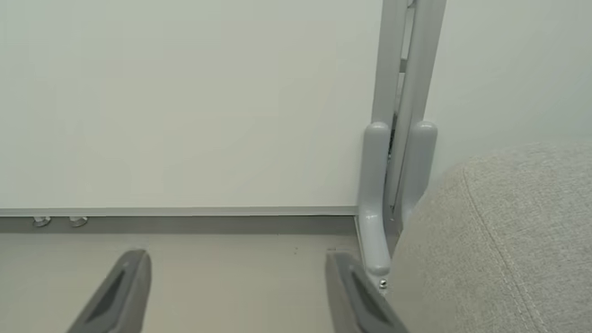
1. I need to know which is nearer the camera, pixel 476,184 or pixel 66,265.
Pixel 476,184
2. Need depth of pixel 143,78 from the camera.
684 millimeters
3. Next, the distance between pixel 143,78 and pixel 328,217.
444 millimeters
